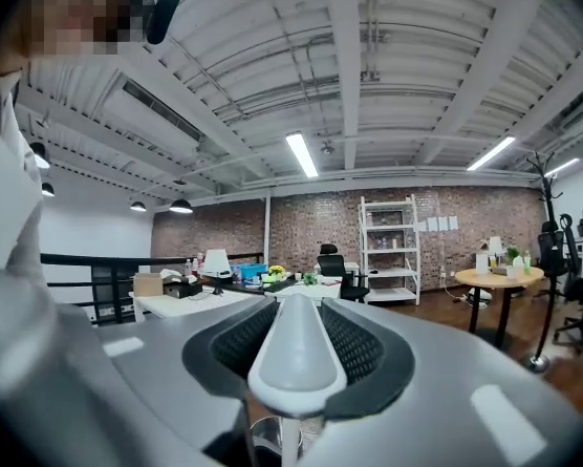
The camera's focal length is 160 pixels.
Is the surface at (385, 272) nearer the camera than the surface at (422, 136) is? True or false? False.
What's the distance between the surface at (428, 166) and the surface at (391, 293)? 2.65 m.
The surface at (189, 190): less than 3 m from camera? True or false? False.
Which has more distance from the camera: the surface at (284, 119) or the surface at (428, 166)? The surface at (428, 166).
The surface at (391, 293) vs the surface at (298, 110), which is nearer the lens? The surface at (298, 110).
